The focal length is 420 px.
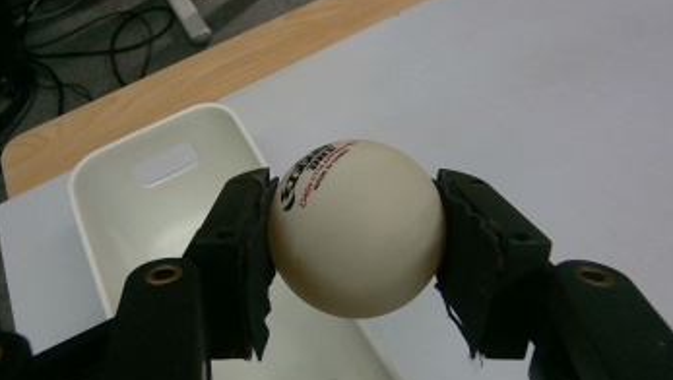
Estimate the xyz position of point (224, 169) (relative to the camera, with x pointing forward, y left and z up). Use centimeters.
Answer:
(28.0, 7.6, 1.4)

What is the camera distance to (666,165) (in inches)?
12.41

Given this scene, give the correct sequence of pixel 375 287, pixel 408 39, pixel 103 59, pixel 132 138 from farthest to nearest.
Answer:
pixel 103 59 > pixel 408 39 > pixel 132 138 > pixel 375 287

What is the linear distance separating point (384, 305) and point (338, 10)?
1.435 feet

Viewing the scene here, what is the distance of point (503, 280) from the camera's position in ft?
0.245

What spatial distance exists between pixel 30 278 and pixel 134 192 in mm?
120

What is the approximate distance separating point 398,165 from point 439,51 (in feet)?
1.090

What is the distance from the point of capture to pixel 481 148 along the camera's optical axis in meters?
0.332

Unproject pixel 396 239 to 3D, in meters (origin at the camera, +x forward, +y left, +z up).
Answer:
(0.086, -0.012, -0.010)

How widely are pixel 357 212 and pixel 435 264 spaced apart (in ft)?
0.072

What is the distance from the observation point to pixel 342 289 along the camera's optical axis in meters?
0.086

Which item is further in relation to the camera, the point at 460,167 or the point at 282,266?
the point at 460,167

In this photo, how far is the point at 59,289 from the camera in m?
0.288

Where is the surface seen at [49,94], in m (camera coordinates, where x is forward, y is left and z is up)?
(1.329, 0.945, 0.316)

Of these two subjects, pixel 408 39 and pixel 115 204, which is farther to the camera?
pixel 408 39

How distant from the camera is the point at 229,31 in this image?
1421 millimetres

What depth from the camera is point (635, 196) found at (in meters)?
0.303

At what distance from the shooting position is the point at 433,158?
0.330 meters

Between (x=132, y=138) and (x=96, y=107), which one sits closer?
(x=132, y=138)

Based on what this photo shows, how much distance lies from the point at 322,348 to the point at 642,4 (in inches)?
16.87

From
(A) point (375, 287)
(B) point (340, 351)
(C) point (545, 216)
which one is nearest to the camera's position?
(A) point (375, 287)

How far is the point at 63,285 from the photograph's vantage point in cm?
28.9

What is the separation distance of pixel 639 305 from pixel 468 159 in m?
0.271
